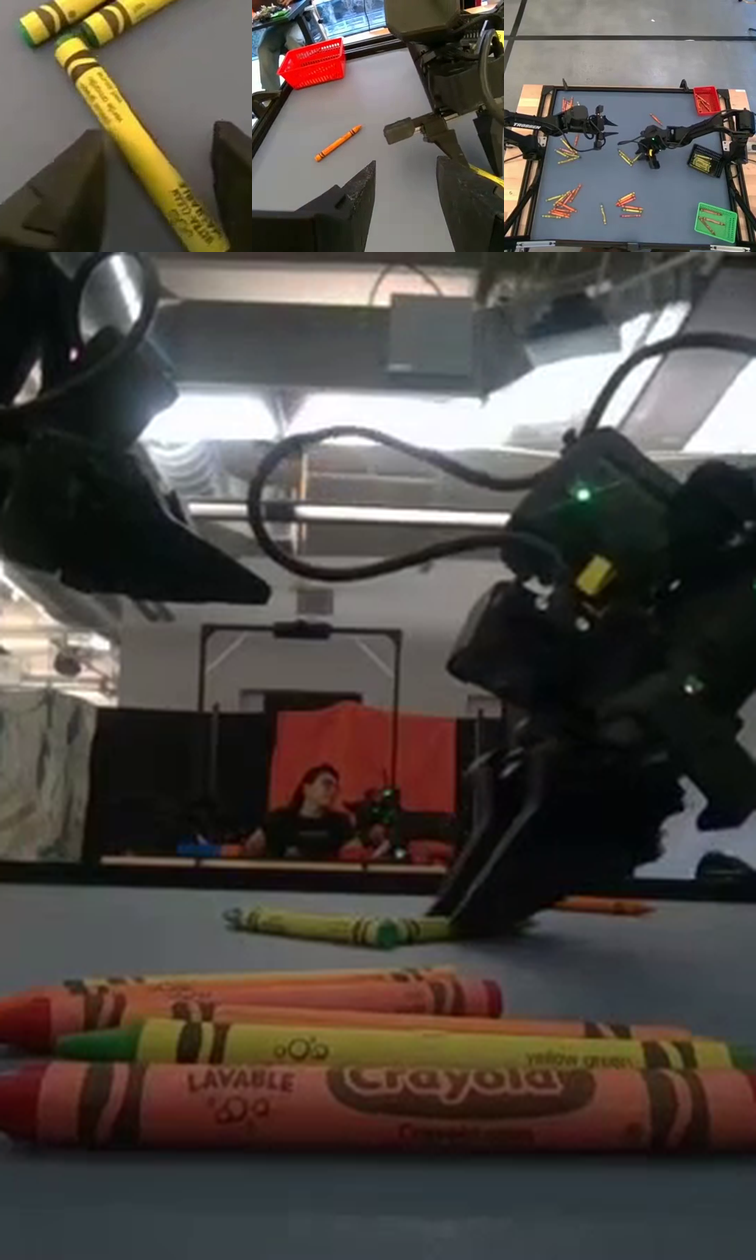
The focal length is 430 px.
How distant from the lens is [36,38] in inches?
4.68

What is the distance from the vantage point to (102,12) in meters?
0.118

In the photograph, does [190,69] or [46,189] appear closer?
[46,189]

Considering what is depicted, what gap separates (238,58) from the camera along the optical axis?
0.388 feet

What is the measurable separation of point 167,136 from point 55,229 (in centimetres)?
5.6

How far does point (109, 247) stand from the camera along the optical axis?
107 millimetres

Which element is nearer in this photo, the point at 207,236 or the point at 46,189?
the point at 46,189

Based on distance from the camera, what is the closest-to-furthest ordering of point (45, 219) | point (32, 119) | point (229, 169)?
point (45, 219) < point (229, 169) < point (32, 119)

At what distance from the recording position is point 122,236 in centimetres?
10.7

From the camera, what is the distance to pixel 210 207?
0.354 feet

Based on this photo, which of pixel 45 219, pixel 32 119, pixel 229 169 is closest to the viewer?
pixel 45 219

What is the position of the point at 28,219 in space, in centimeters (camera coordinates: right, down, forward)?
(-1.4, 1.4, 6.5)

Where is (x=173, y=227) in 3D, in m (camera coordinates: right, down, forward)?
(0.011, 0.023, 0.103)

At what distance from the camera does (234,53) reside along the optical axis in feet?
0.390

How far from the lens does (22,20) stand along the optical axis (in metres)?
0.118

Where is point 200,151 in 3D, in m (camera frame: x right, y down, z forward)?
(0.019, 0.006, 0.112)

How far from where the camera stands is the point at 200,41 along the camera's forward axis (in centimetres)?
12.1

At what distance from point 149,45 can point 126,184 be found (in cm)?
3.9

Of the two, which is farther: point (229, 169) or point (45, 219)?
point (229, 169)

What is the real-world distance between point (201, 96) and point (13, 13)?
0.201 feet
